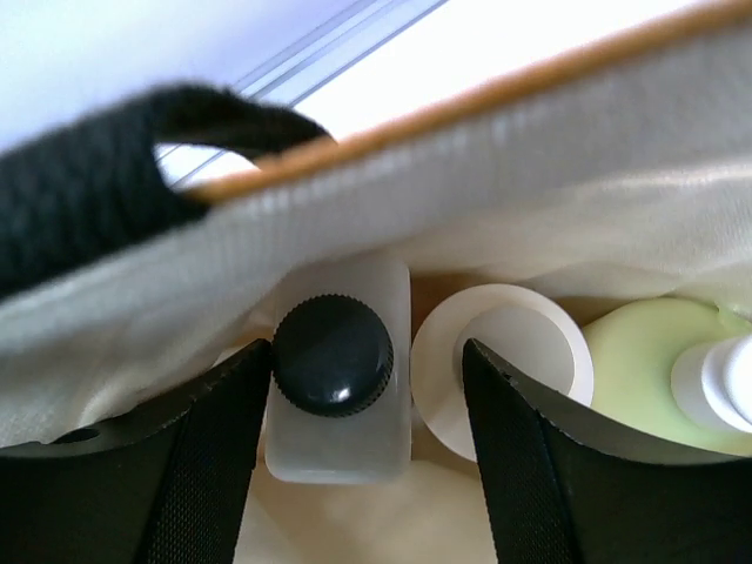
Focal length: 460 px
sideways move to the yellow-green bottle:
right by 0.105 meters
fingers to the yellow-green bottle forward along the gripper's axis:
0.017 meters
